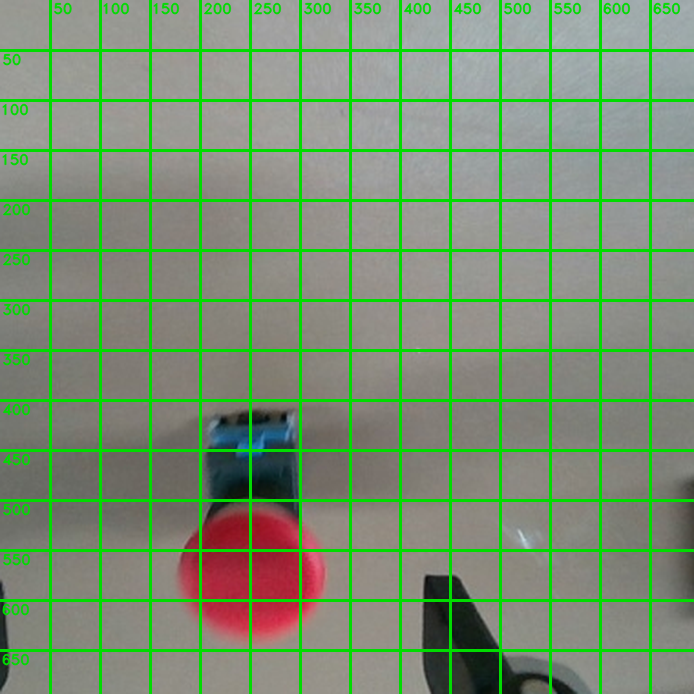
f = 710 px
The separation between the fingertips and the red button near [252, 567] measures 0.023 m.
